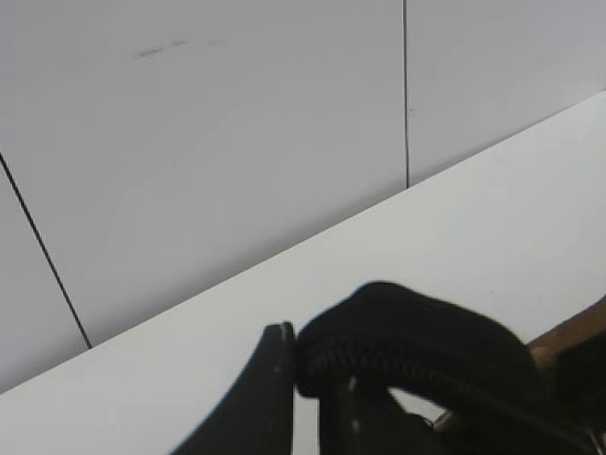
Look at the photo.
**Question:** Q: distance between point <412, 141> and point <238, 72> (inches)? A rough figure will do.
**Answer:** 9 inches.

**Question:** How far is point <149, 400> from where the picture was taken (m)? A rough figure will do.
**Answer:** 0.40 meters.

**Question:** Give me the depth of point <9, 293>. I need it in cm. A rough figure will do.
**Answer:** 41 centimeters.

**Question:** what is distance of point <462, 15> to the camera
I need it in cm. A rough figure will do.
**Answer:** 57 centimeters.

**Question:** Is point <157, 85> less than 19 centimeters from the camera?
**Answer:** No.

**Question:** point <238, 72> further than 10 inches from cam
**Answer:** Yes.

